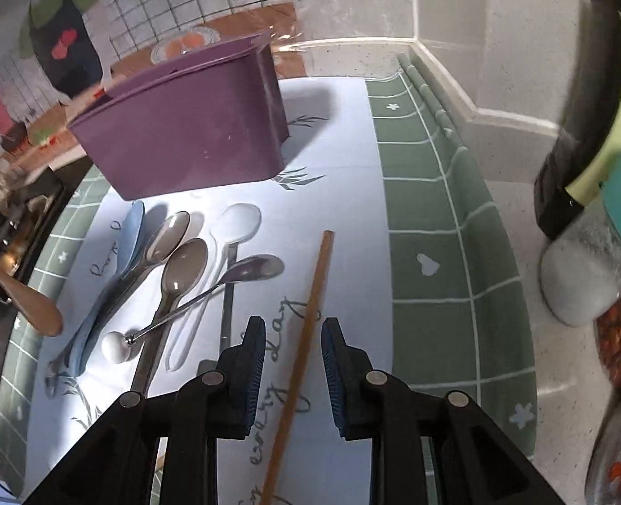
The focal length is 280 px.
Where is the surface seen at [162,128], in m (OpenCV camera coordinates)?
(-0.108, -0.092, 0.169)

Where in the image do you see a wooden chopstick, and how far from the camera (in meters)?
(312, 304), 0.156 meters

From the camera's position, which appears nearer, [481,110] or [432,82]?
[481,110]

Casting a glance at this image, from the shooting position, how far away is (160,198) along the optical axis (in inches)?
9.06

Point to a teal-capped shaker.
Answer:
[594,245]

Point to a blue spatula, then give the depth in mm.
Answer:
[122, 259], 189 mm

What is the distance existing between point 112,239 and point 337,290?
0.214m

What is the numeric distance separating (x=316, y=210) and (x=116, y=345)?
171 millimetres

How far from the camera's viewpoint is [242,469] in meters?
0.107

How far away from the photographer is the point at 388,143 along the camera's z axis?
22.2 cm

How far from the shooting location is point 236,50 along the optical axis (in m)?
0.181

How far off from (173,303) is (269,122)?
14.4 cm

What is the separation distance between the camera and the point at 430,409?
0.067 meters

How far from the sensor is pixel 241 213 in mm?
201

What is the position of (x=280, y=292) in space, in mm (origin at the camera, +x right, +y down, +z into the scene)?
(-18, 24, 163)

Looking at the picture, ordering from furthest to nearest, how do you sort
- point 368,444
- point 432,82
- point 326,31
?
point 326,31 → point 432,82 → point 368,444

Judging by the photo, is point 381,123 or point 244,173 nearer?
point 244,173

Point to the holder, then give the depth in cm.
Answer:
(185, 128), 17.1 cm

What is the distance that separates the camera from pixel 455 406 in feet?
0.204

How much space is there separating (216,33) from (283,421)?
1.378 ft

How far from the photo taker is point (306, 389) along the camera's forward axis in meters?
0.129
